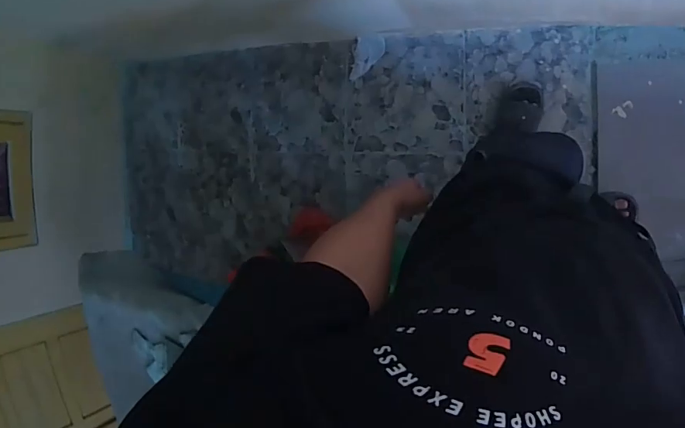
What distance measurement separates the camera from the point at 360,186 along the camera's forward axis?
64.04 inches

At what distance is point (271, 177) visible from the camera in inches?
70.19

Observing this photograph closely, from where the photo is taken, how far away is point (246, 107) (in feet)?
5.984

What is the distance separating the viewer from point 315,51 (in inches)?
63.77

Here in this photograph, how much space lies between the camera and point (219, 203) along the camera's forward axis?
6.407 ft

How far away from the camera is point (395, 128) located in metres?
1.533

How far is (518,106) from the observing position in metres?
1.229

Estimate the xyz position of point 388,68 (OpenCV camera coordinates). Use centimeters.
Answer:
(14.3, -47.4, 150.8)

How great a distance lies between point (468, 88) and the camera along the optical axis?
55.00 inches

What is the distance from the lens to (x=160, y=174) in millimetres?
2057
